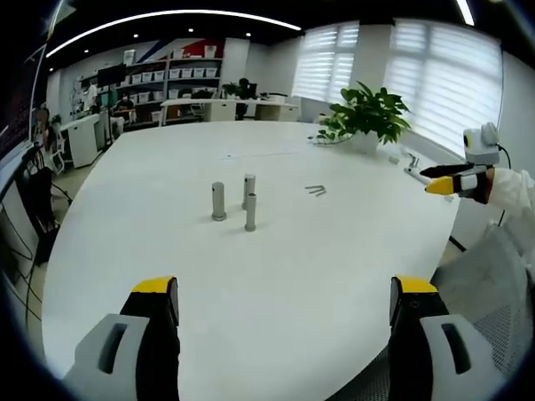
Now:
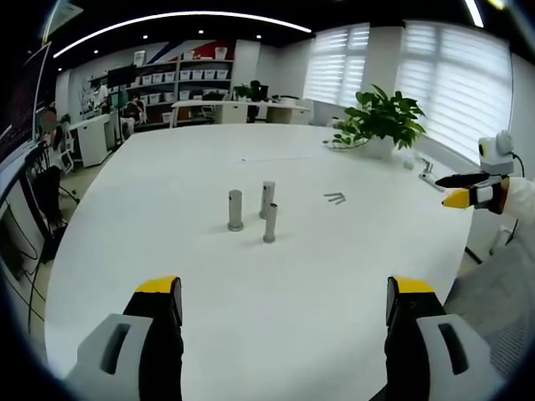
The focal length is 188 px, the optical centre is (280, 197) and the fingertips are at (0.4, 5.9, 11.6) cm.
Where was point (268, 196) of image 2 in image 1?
[249, 188]
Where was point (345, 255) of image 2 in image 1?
[325, 245]
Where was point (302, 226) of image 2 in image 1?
[282, 216]
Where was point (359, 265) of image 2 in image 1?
[340, 255]
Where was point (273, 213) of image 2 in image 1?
[252, 203]
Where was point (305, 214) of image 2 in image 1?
[286, 205]
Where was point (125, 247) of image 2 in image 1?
[118, 241]
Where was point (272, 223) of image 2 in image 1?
[252, 212]
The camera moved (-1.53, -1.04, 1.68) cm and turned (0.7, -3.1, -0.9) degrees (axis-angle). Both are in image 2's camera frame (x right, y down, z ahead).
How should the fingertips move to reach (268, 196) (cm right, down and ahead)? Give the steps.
Same point in image 1: (249, 188)
Lens distortion: small
Corrected for the turn = (249, 188) rotated by (-0.7, 3.1, 0.9) degrees = (260, 190)
Shift in x = 260 - 268 = -8 px, too small to triangulate
Estimated depth ~ 30.8 cm
Right of the camera = (x - centre x) * depth / focal length = (268 - 280) * 30.8 / 188 = -2.0 cm
Down from the camera = (y - centre y) * depth / focal length = (196 - 197) * 30.8 / 188 = -0.2 cm
Offset = (right, down, depth) - fingertips = (-2.0, -0.2, 30.8) - (0.4, 5.9, 11.6) = (-2.4, -6.1, 19.2) cm
Between the fingers? no
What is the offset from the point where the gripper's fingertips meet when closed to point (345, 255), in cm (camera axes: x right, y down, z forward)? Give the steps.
Same point in image 1: (325, 245)
Lens distortion: too large to triangulate
Estimated depth ~ 27.3 cm
Right of the camera ~ 10.2 cm
Down from the camera ~ 9.1 cm
Offset = (right, down, depth) - fingertips = (10.2, 9.1, 27.3) - (0.4, 5.9, 11.6) = (9.8, 3.2, 15.7) cm
Between the fingers? no
